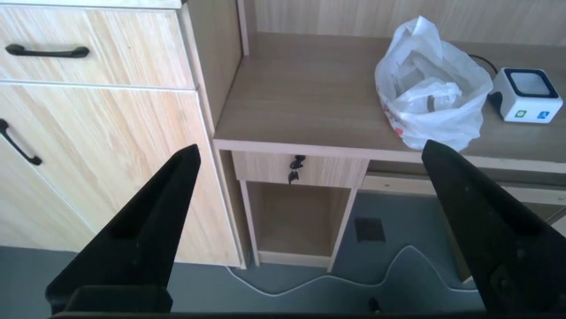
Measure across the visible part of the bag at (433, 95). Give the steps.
Real size ≈ 25.7 cm
Opposite edges: (386, 53), (479, 137)
Size in the image = √((479 − 386)² + (137 − 53)²) = 125 px
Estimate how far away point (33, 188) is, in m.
0.690
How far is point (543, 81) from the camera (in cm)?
56.9
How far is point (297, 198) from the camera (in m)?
1.050
